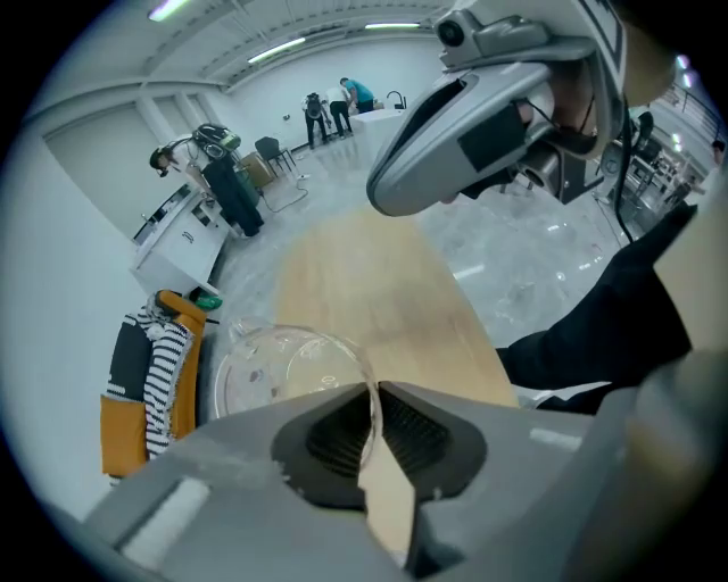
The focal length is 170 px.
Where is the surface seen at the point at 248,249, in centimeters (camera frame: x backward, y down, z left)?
(-154.3, -47.5, 125.0)

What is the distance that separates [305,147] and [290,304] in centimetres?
527.3

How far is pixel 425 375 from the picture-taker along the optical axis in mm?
298

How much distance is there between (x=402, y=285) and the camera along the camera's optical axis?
0.404 metres

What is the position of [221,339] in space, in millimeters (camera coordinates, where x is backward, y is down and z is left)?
(-1045, 336, 1117)

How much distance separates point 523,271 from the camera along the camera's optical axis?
2.632 feet

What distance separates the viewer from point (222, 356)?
966mm

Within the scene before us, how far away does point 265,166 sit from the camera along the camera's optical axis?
2.389 m

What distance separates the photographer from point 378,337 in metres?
0.358

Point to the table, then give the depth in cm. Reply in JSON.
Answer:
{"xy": [375, 284], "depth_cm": 42.4}

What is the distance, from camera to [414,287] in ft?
1.296

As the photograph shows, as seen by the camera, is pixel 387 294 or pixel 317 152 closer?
pixel 387 294

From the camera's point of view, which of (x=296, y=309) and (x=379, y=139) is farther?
(x=379, y=139)

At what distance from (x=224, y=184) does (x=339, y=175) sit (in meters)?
1.333

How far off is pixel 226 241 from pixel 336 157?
2.163 m

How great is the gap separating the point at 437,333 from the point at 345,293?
237 mm

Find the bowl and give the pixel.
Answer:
(278,367)

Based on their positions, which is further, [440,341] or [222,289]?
[222,289]

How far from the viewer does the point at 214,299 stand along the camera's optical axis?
1.229m
